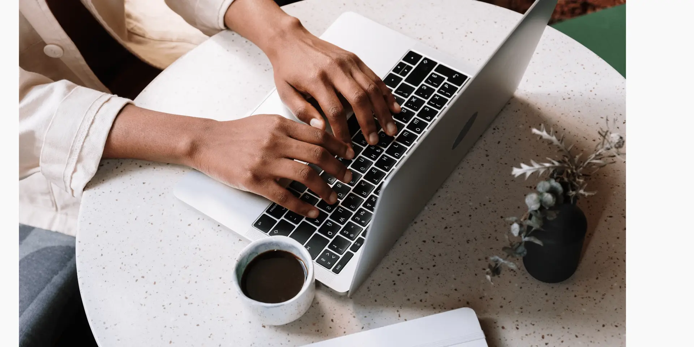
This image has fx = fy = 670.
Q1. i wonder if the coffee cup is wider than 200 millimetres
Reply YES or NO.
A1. NO.

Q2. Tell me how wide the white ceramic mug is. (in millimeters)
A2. 79

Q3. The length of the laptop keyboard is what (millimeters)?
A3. 270

